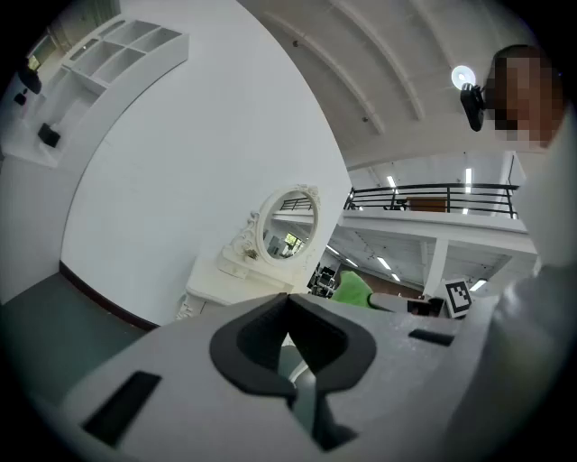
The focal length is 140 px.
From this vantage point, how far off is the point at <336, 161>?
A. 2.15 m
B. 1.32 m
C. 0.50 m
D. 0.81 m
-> B
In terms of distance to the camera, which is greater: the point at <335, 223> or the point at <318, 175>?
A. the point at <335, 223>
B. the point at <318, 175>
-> A
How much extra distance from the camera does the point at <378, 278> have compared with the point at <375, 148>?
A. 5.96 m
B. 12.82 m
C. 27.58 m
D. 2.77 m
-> D
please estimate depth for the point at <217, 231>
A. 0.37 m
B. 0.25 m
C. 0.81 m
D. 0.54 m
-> C
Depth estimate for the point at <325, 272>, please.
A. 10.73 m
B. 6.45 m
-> B
